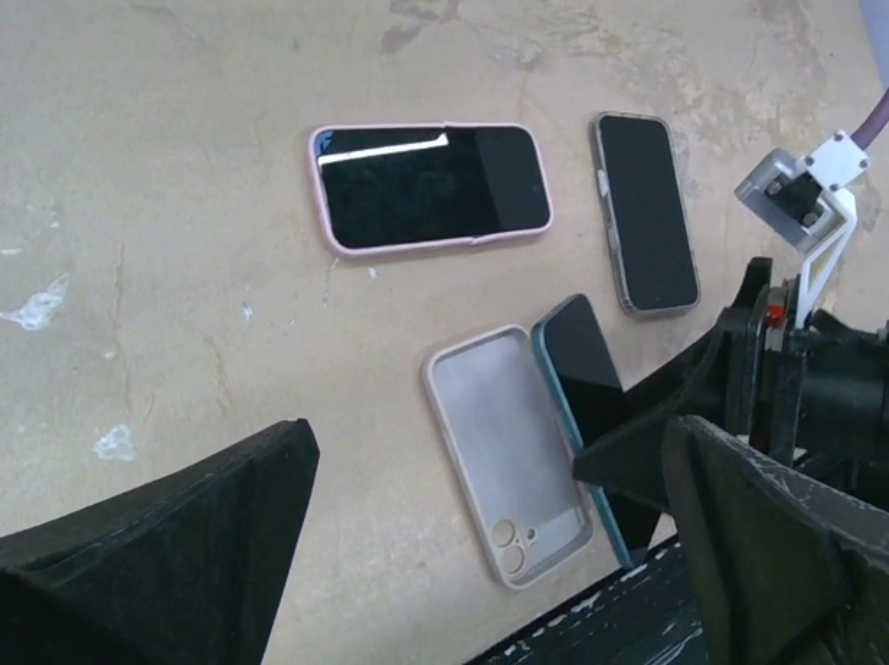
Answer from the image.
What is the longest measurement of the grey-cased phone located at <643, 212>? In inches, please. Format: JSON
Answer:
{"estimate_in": 6.0}
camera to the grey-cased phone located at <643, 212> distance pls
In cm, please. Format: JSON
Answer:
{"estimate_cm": 45.6}
